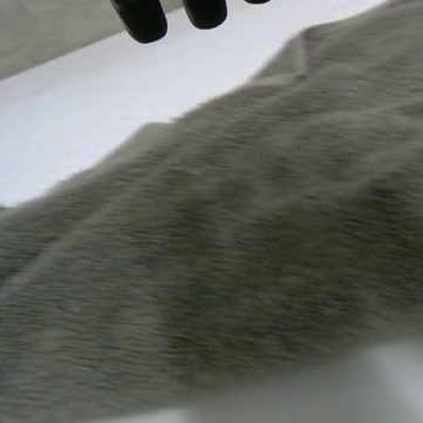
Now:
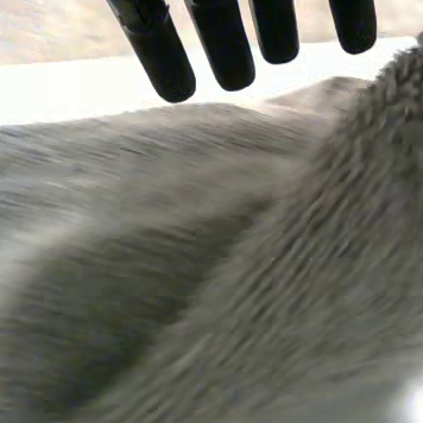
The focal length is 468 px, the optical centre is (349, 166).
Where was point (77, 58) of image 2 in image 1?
out of view
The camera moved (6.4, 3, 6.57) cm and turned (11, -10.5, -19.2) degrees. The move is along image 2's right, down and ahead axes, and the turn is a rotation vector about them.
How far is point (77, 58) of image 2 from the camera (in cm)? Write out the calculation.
Same point in image 1: out of view, so can't triangulate
Depth ≈ 62.3 cm
